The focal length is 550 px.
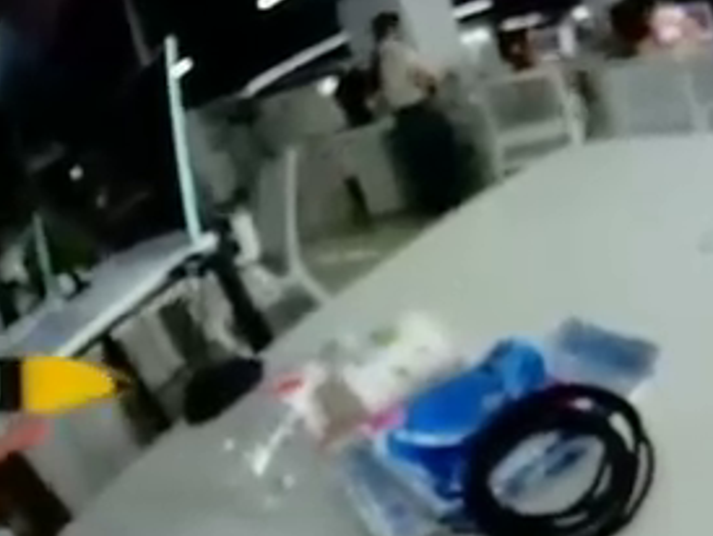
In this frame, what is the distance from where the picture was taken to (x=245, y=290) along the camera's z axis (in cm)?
79.4

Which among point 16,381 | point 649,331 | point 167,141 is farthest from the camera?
point 167,141

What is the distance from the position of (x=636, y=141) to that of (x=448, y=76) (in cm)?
276.1

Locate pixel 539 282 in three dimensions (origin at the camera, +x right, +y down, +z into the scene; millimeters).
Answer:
(180, 12, 526)

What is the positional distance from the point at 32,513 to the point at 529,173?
1965mm

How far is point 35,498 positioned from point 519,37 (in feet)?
10.148

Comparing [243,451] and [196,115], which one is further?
[196,115]

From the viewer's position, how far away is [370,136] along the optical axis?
418.8cm

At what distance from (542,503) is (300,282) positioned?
1396 mm

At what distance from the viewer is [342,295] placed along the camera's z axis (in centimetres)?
72.5

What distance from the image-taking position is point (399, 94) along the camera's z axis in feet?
12.068

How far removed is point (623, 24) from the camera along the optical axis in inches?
85.10

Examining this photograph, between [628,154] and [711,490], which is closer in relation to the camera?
[711,490]

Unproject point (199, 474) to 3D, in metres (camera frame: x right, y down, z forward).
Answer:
(-0.144, 0.170, 0.446)

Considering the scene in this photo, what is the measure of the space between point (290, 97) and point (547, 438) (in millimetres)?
4521

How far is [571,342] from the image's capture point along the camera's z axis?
368mm

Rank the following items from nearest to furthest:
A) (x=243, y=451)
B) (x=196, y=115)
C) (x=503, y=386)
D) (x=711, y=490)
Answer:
(x=711, y=490), (x=503, y=386), (x=243, y=451), (x=196, y=115)

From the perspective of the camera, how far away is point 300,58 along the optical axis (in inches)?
172.58

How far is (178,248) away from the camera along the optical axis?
0.607 m

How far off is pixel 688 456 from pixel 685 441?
0.043ft

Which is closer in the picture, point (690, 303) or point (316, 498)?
point (316, 498)

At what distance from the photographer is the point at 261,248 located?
6.408ft

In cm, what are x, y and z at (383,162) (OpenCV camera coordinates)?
(18.5, -80.7, 419.1)
